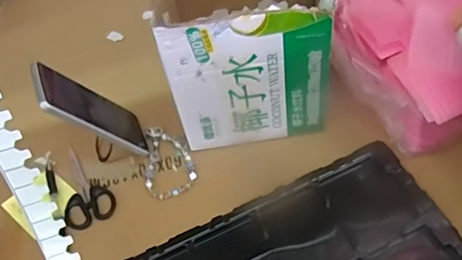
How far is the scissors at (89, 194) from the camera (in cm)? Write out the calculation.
Edge pixels: (74, 151), (68, 228)
Real size across the line of sight ≈ 10.0 cm
Size in pixels = √((74 − 68)² + (228 − 151)²) = 77 px
Focal length ≈ 490 px
Distance = focal length × real size ÷ size in pixels = 490 × 10.0 ÷ 77 = 63.6 cm
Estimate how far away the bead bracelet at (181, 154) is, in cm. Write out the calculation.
Edge pixels: (160, 128), (160, 200)
Real size across the line of sight ≈ 9.5 cm
Size in pixels = 200 − 128 = 72 px
Distance = focal length × real size ÷ size in pixels = 490 × 9.5 ÷ 72 = 64.7 cm
